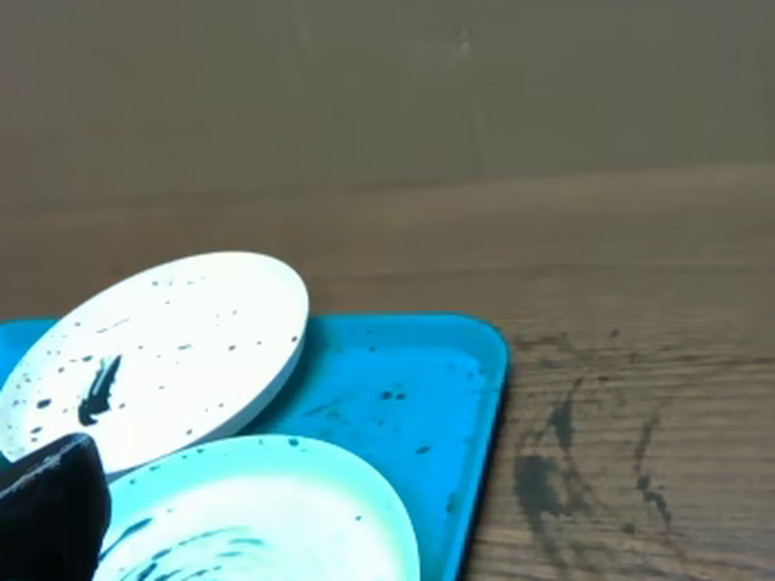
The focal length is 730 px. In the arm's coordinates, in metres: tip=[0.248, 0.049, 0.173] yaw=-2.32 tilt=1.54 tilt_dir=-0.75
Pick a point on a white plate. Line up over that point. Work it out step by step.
White plate: at (166, 360)
Where the gripper would land: below the image
Error right in the image ≈ -0.208 m
Error up in the image ≈ 0.286 m
Image right, in the arm's axes = (cos(yaw), sin(yaw)) = (cos(-2.32), sin(-2.32)) = (-0.681, -0.732)
Image up, in the arm's axes = (-sin(yaw), cos(yaw)) = (0.732, -0.681)
Move = error right · image right + error up · image up = -0.208 · (-0.681, -0.732) + 0.286 · (0.732, -0.681) = (0.351, -0.043) m
New position = tip + move = (0.248, 0.049) + (0.351, -0.043) = (0.599, 0.006) m
Length of the move = √(0.351² + (-0.043)²) = 0.354 m
Already lined up (within 0.02 m)? 0.354 ≥ 0.02, so no
